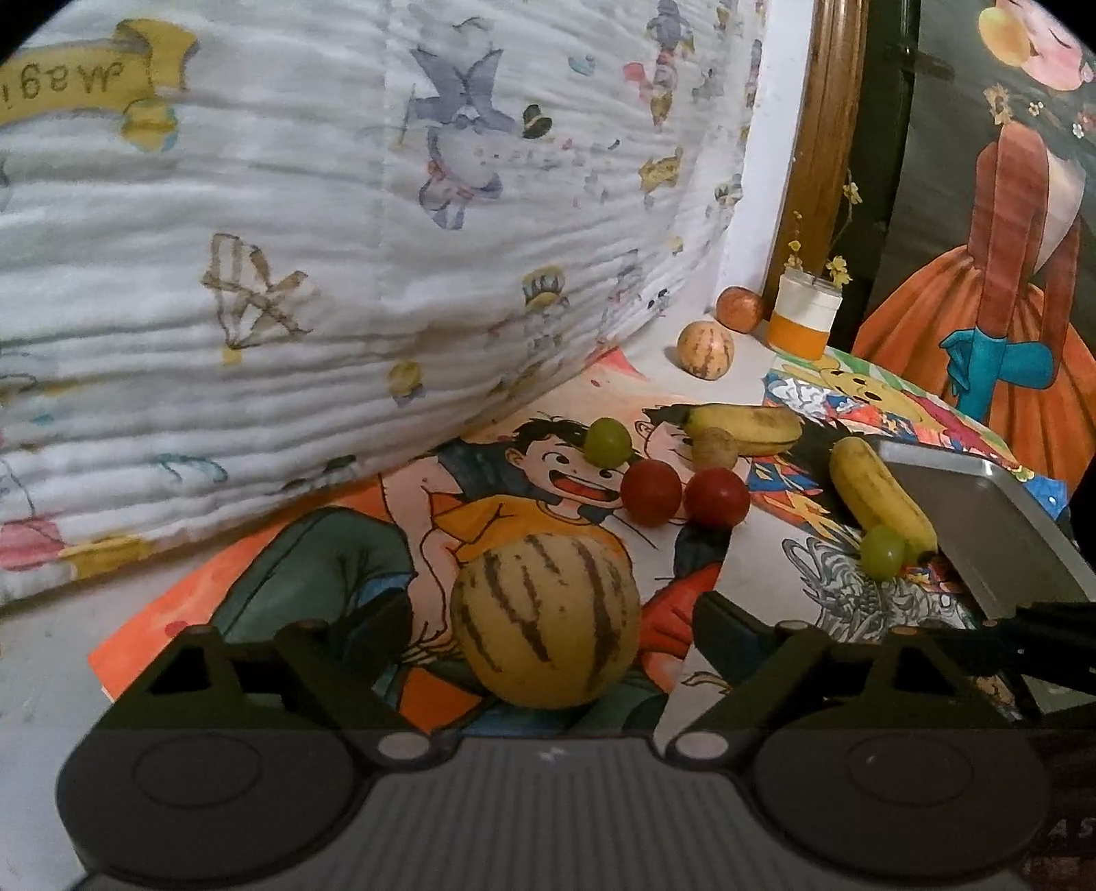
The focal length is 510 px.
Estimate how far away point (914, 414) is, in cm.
49.3
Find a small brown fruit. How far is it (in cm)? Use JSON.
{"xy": [714, 449], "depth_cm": 27.0}
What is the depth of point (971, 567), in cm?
22.1
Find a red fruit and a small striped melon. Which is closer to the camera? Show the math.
Red fruit: at (740, 309), depth ≈ 59.9 cm
Small striped melon: at (706, 350), depth ≈ 41.3 cm
Compare the depths: 41.3 < 59.9
Closer to the camera: small striped melon
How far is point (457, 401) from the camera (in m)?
0.20
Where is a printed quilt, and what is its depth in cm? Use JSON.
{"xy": [343, 240], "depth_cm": 12.1}
